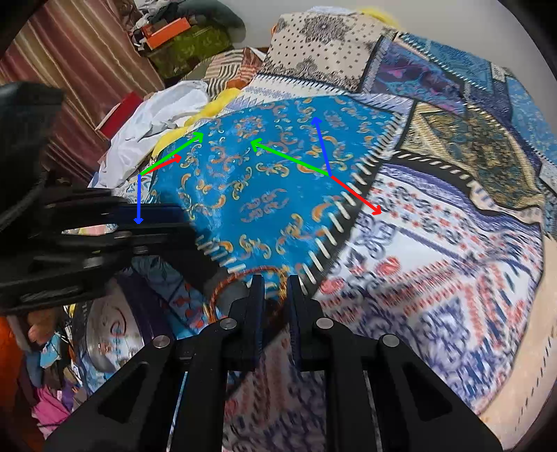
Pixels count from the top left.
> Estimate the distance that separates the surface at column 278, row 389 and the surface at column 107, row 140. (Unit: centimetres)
123.0 cm
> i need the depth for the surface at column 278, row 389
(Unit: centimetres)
9.4 cm
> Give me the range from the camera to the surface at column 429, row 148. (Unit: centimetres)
16.8 cm
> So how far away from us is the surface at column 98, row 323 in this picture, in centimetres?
14.4 cm
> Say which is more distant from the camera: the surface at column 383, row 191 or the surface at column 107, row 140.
the surface at column 107, row 140
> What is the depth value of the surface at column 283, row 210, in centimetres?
16.1 cm
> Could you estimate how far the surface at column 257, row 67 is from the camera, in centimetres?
66.3 cm
